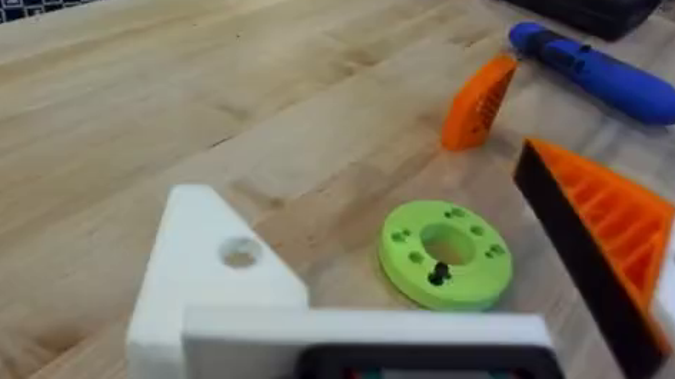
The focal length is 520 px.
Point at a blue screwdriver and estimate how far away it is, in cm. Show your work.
Position in the image: (628, 87)
Opposite edges: (598, 95), (616, 60)
Size in the image = sqrt((616 - 598)^2 + (95 - 60)^2) = 39 px
Actual size ≈ 4.2 cm
Depth = focal length * actual size / size in the image = 520 * 4.2 / 39 = 56.0 cm
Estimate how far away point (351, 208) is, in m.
0.403
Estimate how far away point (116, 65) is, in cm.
53.5
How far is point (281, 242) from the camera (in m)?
0.368
